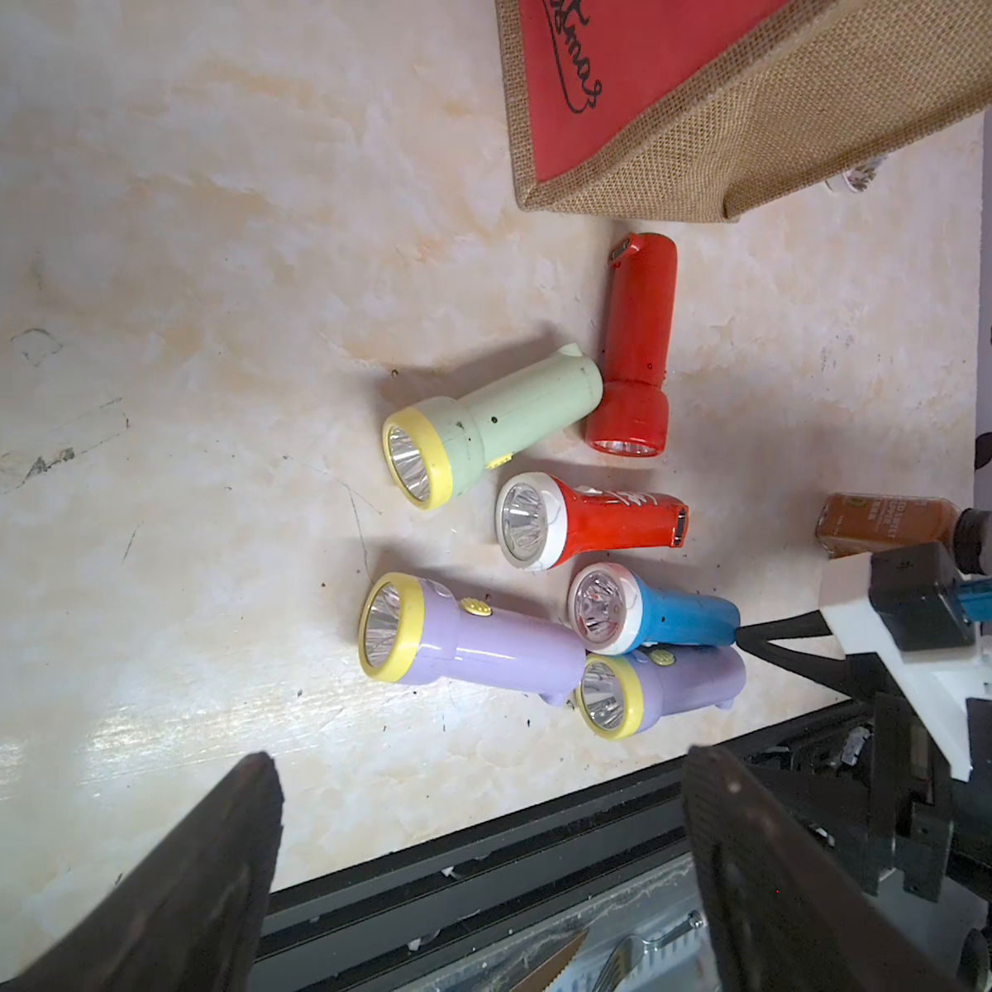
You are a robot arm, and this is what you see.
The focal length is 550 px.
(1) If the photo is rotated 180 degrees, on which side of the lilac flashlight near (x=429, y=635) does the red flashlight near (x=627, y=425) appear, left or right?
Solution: left
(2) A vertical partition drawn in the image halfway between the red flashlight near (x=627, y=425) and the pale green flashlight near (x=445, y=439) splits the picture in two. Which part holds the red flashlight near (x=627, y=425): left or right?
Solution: right
